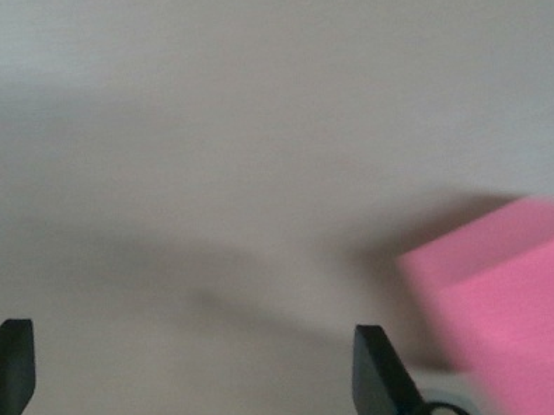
How do I get my jaws over to the pink block? Need all three directions. I need it in millimeters.
Right by 113 mm, up by 11 mm, forward by 14 mm.

